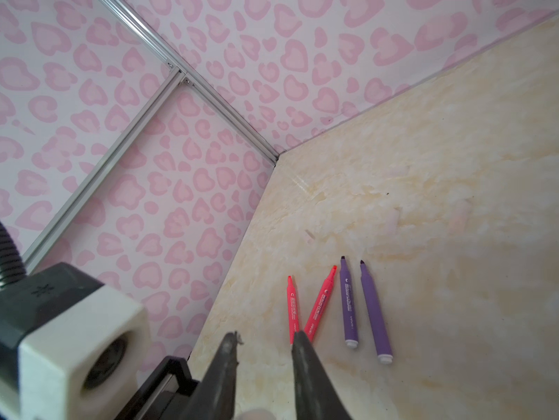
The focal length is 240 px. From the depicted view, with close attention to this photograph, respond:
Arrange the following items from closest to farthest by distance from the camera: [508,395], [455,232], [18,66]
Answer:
[508,395] < [455,232] < [18,66]

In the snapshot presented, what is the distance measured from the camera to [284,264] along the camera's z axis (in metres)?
0.489

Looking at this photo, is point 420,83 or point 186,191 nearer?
point 420,83

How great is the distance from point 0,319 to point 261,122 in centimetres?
77.8

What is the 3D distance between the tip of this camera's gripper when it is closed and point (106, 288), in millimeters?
64

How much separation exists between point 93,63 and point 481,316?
873 mm

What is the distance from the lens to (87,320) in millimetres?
74

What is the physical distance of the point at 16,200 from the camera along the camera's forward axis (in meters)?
0.464

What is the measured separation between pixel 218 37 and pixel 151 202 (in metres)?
0.445

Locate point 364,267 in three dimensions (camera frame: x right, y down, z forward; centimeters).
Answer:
(11.9, 7.6, 34.3)

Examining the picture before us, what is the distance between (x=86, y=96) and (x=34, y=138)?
0.492 feet

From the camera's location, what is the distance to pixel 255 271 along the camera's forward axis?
55.1cm

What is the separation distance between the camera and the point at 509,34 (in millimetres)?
408

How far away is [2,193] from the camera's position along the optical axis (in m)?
0.451

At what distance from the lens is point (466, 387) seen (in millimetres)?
218

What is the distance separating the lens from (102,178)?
0.530 m

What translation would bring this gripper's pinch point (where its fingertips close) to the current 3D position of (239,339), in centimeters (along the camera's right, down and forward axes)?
(-7.2, 19.0, 36.6)

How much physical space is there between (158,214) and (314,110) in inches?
20.41

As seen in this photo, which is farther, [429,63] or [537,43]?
[429,63]

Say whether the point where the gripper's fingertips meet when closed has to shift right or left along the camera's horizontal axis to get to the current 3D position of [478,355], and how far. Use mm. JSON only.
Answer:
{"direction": "right", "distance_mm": 185}

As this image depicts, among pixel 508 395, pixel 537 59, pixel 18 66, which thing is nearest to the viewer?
pixel 508 395

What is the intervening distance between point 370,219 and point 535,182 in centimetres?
18.0

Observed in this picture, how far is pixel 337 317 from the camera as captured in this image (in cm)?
34.1

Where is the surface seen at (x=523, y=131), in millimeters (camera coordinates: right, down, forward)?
(287, -87, 300)

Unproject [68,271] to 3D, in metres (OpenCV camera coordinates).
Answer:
(-0.085, 0.023, 0.088)

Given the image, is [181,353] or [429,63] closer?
[429,63]

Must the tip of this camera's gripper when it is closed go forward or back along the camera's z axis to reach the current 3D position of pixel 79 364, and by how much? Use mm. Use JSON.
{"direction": "back", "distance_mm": 30}
